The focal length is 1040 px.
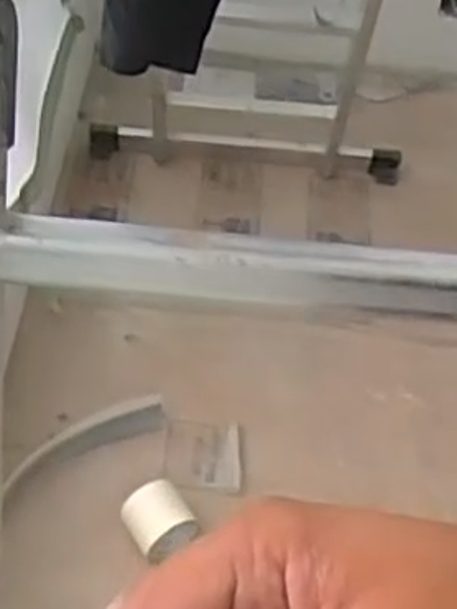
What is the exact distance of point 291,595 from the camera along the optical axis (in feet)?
0.932

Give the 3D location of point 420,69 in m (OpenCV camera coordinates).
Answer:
(0.409, -0.500, 2.183)

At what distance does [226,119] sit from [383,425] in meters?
0.627

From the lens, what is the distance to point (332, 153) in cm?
186.4

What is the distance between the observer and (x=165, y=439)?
1571 mm

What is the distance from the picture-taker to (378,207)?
6.462 feet

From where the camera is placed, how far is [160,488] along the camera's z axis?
4.723 feet

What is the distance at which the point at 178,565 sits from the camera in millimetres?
284

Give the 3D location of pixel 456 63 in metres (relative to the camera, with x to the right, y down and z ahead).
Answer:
(0.496, -0.524, 2.221)

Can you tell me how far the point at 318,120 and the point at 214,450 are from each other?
63.7 cm

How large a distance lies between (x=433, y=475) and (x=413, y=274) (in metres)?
1.167

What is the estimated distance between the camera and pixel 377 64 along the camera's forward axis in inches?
83.48

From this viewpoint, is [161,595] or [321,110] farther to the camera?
[321,110]

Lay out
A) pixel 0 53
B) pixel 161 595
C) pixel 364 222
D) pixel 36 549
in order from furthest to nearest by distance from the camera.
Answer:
pixel 364 222, pixel 36 549, pixel 0 53, pixel 161 595

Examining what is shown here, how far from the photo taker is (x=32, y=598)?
135.3 cm

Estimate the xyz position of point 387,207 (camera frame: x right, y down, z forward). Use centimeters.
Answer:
(30.4, -18.6, 199.2)

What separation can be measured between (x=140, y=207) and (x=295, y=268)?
4.791ft

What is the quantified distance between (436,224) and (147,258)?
159.3 cm

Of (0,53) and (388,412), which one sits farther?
(388,412)

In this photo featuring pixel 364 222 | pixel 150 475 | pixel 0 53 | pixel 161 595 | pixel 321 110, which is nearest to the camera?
pixel 161 595

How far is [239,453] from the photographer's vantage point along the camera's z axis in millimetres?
1608

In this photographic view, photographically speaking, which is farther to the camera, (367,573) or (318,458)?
(318,458)

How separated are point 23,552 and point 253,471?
40.9 cm
